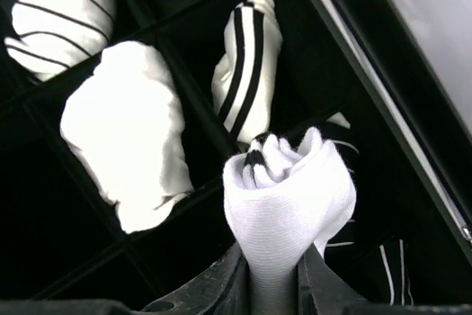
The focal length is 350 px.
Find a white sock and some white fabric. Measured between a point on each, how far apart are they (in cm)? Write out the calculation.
White sock: at (122, 119), depth ≈ 18.7 cm
White fabric: at (54, 42), depth ≈ 18.1 cm
Difference in the image plane ≈ 5.1 cm
Depth difference = 18.7 - 18.1 = 0.6 cm
Straight-line distance = sqrt(difference in the image plane^2 + depth difference^2) = sqrt(5.1^2 + 0.6^2) = 5.1 cm
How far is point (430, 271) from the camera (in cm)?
23.8
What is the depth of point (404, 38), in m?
0.181
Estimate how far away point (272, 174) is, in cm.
11.6
